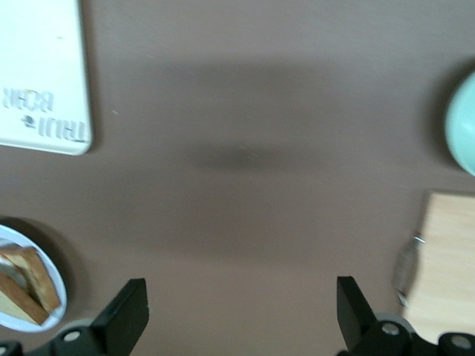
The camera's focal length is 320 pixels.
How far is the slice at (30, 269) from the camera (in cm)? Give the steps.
Real size ≈ 12.1 cm
Opposite edges: (12, 247), (59, 305)
Apparent size = sqrt((59 - 12)^2 + (305 - 247)^2) = 75 px
Distance from the camera = focal length * real size / apparent size = 320 * 12.1 / 75 = 51.6 cm
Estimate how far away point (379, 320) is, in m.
0.113
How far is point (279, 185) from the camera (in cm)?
42.9
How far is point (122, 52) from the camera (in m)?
0.413
